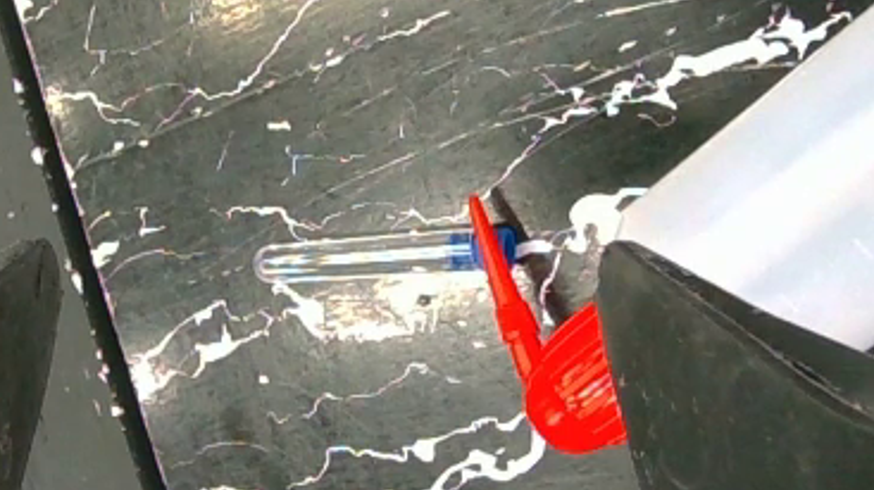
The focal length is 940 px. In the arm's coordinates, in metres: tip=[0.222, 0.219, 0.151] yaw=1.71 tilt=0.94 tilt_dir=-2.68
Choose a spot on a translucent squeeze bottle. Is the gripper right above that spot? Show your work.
Translucent squeeze bottle: at (851, 179)
Where the gripper would land: (517, 206)
Gap right in the picture ≈ 0.084 m
Gap up in the picture ≈ 0.010 m
Picture right, in the arm's axes = (cos(yaw), sin(yaw)) = (cos(1.71), sin(1.71)) = (-0.139, 0.990)
Picture up, in the arm's axes = (-sin(yaw), cos(yaw)) = (-0.990, -0.139)
Move = gap right × picture right + gap up × picture up = 0.084 × (-0.139, 0.990) + 0.010 × (-0.990, -0.139) = (-0.022, 0.082) m
Goal = tip + move = (0.222, 0.219) + (-0.022, 0.082) = (0.200, 0.301) m
Distance to move = √((-0.022)² + 0.082²) = 0.085 m
Lined up (within 0.02 m)? 0.085 ≥ 0.02, so no
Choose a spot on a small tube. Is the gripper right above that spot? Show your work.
Small tube: at (363, 255)
Where the gripper would land: (517, 206)
Gap right in the picture ≈ -0.050 m
Gap up in the picture ≈ -0.017 m
Picture right, in the arm's axes = (cos(yaw), sin(yaw)) = (cos(1.71), sin(1.71)) = (-0.139, 0.990)
Picture up, in the arm's axes = (-sin(yaw), cos(yaw)) = (-0.990, -0.139)
Move = gap right × picture right + gap up × picture up = -0.050 × (-0.139, 0.990) + (-0.017) × (-0.990, -0.139) = (0.024, -0.047) m
Goal = tip + move = (0.222, 0.219) + (0.024, -0.047) = (0.246, 0.172) m
Distance to move = √(0.024² + (-0.047)²) = 0.053 m
Lined up (within 0.02 m)? 0.053 ≥ 0.02, so no
